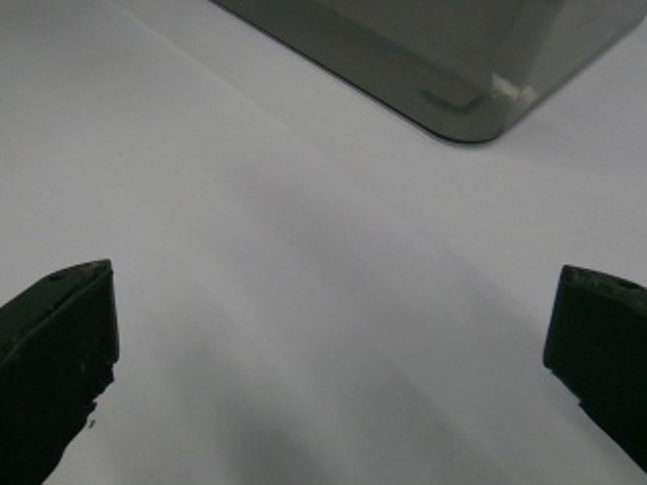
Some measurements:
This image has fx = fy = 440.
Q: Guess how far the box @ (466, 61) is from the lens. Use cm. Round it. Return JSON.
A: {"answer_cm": 22}
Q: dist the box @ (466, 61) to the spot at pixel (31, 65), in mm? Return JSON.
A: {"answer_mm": 220}
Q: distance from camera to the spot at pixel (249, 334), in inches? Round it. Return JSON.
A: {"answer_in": 5}
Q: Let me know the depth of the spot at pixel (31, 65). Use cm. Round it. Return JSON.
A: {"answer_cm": 21}
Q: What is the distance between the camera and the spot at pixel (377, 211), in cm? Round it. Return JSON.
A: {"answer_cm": 16}
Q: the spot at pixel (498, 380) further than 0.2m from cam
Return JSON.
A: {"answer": false}
